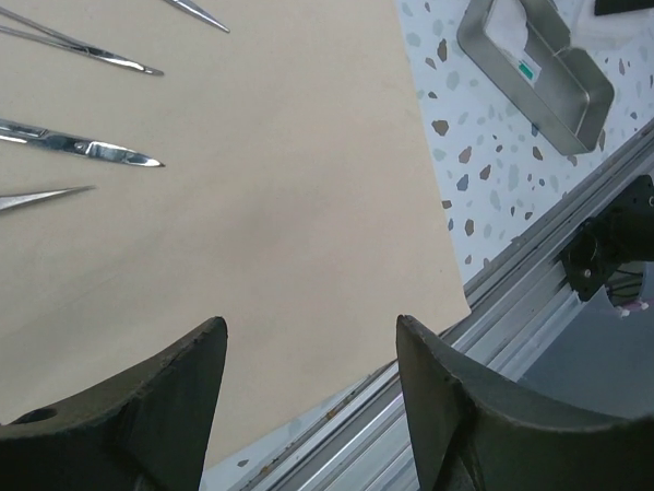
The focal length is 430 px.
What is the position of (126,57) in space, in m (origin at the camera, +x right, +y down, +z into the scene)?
(-0.122, -0.114, 0.260)

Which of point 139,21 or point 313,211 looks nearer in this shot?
point 139,21

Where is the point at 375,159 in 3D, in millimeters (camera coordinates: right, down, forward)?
(39, -70, 348)

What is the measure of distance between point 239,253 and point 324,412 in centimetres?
14.5

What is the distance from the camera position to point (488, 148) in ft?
1.355

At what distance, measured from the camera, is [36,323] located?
0.243 m

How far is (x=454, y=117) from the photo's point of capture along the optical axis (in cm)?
39.1

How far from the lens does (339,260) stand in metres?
0.335

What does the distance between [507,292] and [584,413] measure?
1.277 feet

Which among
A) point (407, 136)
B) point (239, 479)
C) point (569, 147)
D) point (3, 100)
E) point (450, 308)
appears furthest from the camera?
point (569, 147)

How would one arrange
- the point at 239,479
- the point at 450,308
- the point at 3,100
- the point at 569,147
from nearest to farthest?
the point at 3,100 → the point at 239,479 → the point at 450,308 → the point at 569,147

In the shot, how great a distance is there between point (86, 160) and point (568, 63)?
48.1 cm

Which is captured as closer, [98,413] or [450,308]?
[98,413]

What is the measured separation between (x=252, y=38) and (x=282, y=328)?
0.206 metres

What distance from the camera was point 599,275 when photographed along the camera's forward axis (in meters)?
0.483

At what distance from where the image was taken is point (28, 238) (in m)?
0.240

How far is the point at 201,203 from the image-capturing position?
11.19 inches

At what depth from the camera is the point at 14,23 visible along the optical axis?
0.770 ft

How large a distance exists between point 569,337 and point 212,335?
0.475 m

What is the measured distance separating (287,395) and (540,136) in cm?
37.0

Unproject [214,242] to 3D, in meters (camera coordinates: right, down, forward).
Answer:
(-0.076, -0.002, 0.289)

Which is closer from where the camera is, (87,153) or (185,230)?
(87,153)

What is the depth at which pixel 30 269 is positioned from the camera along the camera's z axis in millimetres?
241
